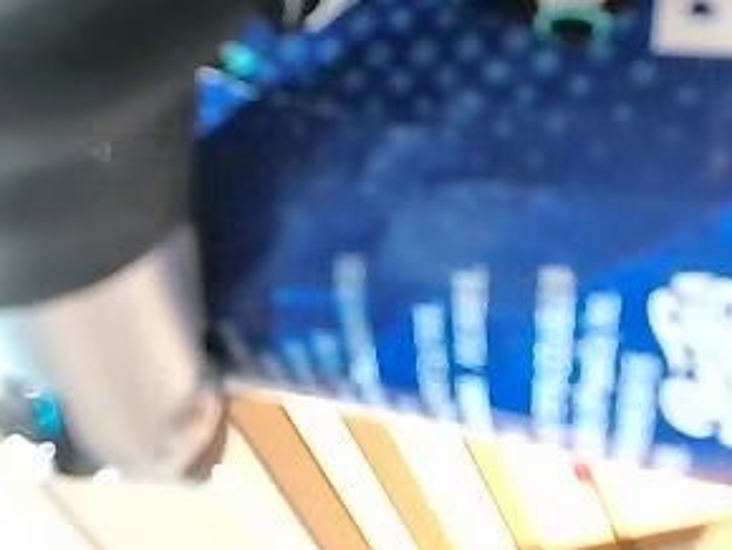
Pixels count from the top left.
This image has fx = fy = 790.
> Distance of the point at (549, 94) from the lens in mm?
85 mm
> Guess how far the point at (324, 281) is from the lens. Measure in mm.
89 mm
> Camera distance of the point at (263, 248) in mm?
89 mm
